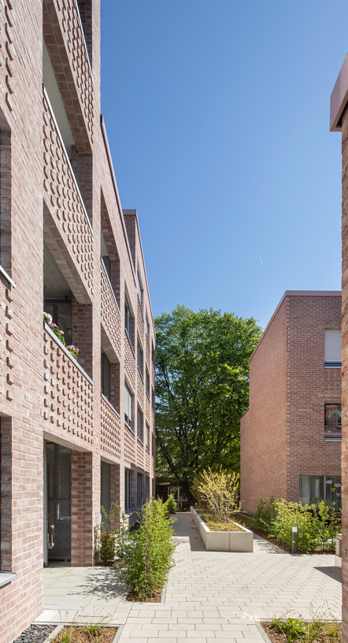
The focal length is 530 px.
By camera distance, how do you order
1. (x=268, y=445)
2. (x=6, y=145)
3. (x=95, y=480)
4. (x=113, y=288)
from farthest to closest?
1. (x=268, y=445)
2. (x=113, y=288)
3. (x=95, y=480)
4. (x=6, y=145)

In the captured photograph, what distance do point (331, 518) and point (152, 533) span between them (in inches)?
325

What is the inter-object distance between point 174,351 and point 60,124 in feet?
97.2

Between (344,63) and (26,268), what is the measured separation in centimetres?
428

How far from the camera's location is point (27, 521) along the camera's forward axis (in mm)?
6054

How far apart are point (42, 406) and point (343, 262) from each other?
5.06m

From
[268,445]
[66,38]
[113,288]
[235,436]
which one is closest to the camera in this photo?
[66,38]

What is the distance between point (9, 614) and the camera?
5.36 meters

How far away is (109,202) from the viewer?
14.0 m

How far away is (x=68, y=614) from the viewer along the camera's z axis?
6859 mm

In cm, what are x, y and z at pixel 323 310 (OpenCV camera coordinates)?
(520, -40, 1841)

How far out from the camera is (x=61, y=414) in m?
8.08

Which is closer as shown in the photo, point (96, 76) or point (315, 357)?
point (96, 76)

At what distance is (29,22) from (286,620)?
26.3 feet

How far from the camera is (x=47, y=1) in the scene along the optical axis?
779cm

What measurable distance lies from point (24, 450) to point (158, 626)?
2.83m

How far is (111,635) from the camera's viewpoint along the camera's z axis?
6144 mm

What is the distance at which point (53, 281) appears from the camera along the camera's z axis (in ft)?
36.0

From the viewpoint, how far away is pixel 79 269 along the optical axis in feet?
31.1

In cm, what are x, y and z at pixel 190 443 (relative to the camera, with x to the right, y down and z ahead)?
(116, 876, 3802)

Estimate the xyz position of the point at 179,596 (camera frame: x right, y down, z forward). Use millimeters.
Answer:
(95, 4409, 8485)

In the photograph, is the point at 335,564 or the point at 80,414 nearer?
the point at 80,414

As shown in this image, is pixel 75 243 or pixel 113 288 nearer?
pixel 75 243
